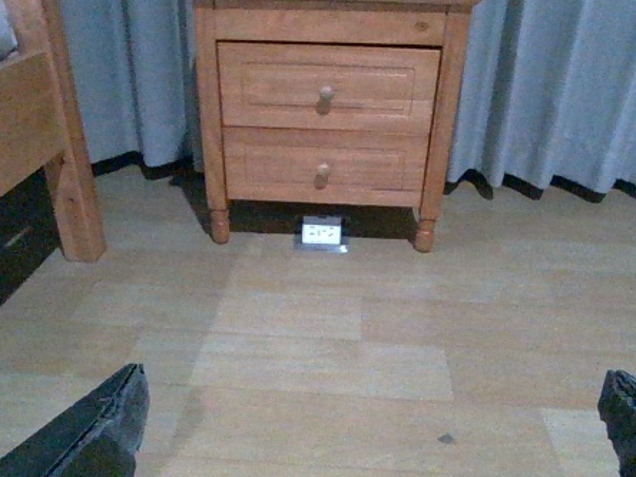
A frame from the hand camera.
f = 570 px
Which lies at the greater depth: the surface at x=474, y=113 or the surface at x=567, y=282?
a) the surface at x=567, y=282
b) the surface at x=474, y=113
b) the surface at x=474, y=113
Compare the surface at x=217, y=249 with the surface at x=211, y=387: which one is closer to the camera?
a) the surface at x=217, y=249
b) the surface at x=211, y=387
b) the surface at x=211, y=387
Which of these two is further from the camera: the surface at x=373, y=267, the surface at x=384, y=30?
a) the surface at x=373, y=267
b) the surface at x=384, y=30
a) the surface at x=373, y=267
Distance of the surface at x=219, y=282 from the lens?
a) 53.6cm
b) 105.5cm
b) 105.5cm
What's the spatial distance between the surface at x=567, y=282 and the surface at x=211, y=387?
a) 46.7cm
b) 70.0cm
b) 70.0cm
